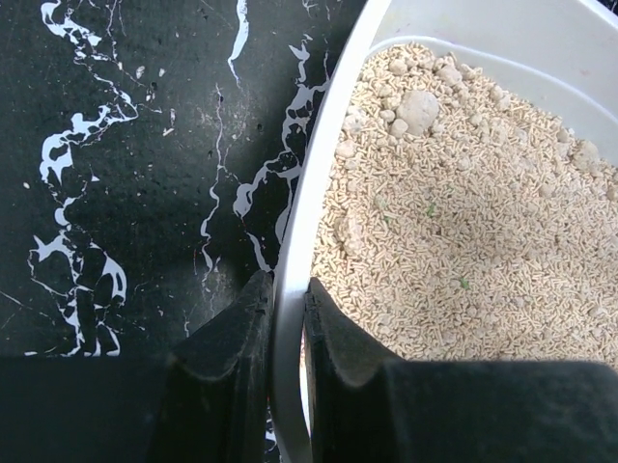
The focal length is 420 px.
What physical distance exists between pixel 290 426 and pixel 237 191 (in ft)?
0.539

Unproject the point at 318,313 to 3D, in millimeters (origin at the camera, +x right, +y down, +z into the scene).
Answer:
(2, 21, 104)

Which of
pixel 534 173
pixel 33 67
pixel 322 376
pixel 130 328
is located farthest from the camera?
pixel 534 173

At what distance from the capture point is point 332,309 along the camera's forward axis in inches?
4.28

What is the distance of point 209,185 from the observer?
24.9 cm

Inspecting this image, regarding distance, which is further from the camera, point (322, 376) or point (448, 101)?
point (448, 101)

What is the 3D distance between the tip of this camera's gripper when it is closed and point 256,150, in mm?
127

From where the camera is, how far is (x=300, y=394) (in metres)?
0.117

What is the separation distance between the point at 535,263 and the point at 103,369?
32.2 centimetres

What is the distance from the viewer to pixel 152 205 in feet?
0.792

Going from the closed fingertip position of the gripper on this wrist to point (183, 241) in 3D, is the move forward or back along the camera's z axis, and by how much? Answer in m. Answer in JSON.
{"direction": "forward", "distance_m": 0.100}

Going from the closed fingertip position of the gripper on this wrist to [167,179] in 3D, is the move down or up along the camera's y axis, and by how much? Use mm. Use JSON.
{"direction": "up", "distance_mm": 49}

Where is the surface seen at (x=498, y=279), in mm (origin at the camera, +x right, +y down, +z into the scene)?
(131, 33, 292)

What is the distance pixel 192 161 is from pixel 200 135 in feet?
0.052

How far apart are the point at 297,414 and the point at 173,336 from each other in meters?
0.163

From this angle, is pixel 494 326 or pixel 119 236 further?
pixel 494 326

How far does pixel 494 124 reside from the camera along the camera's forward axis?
0.275 metres

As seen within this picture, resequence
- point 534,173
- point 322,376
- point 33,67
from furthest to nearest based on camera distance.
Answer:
1. point 534,173
2. point 33,67
3. point 322,376

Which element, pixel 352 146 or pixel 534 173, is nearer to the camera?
pixel 352 146

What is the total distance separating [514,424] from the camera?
0.031m

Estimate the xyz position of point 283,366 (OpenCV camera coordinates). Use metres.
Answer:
(-0.007, 0.038, 0.116)

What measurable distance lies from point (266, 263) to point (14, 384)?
234 millimetres

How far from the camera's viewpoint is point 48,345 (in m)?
0.236

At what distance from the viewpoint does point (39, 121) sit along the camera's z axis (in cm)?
21.9

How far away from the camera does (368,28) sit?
16.7cm

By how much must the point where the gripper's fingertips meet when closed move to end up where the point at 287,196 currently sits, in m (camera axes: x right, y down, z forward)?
(-0.006, -0.041, 0.114)

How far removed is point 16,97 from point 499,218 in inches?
11.79
